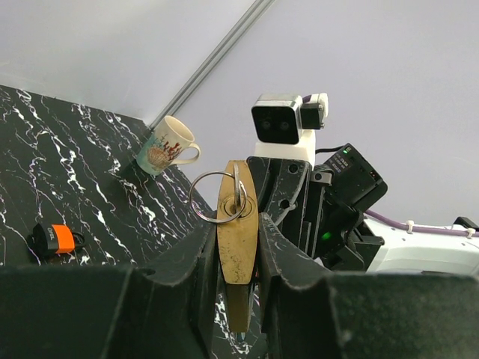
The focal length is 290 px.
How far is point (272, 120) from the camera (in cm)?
26.3
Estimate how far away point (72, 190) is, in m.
0.52
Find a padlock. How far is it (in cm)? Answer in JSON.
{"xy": [52, 238], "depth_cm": 39.5}
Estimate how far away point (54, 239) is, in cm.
39.7
